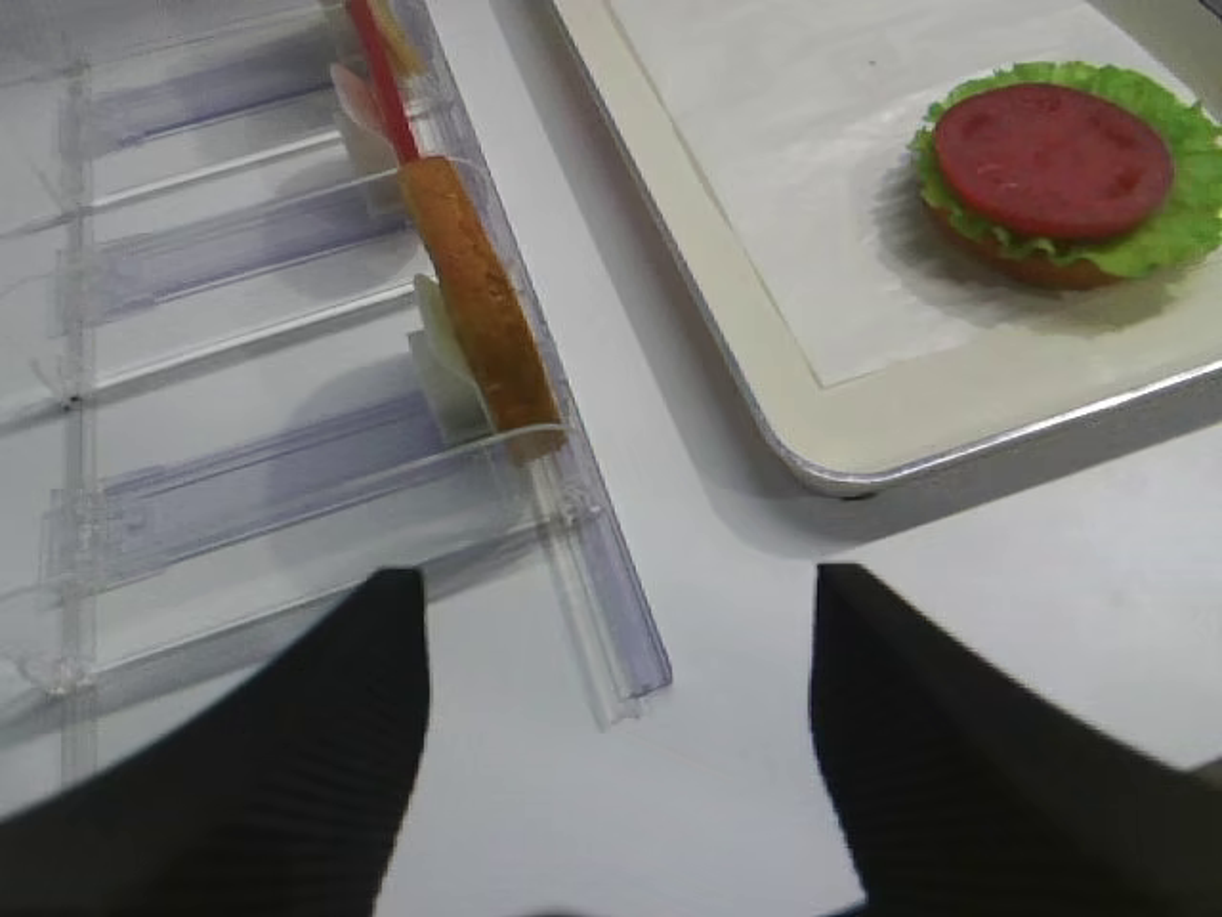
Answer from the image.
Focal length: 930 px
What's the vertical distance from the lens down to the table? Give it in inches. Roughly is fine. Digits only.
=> 11
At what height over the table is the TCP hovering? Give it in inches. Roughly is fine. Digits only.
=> 6
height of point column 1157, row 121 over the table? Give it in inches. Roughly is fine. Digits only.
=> 1
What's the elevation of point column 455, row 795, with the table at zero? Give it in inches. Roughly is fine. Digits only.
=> 0
